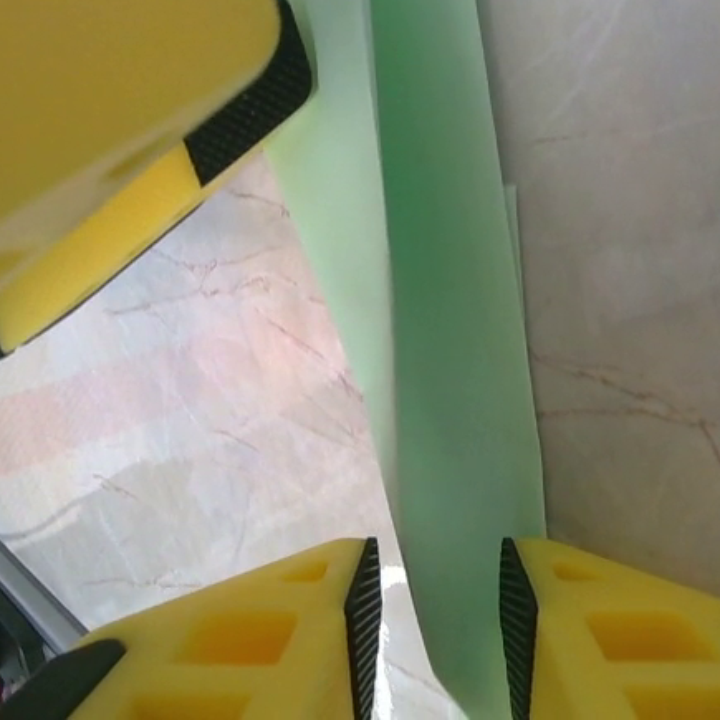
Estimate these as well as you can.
Centering the tool tip on the mint-green paper at (388, 166) calls for a sideways translation of 0.7 centimeters left.
The gripper-frame vertical offset from the gripper line to the mint-green paper at (388, 166) comes out to 5.2 centimeters up.
Looking down the gripper's axis, the fingertips are behind the mint-green paper at (388, 166) by 2.5 centimeters.
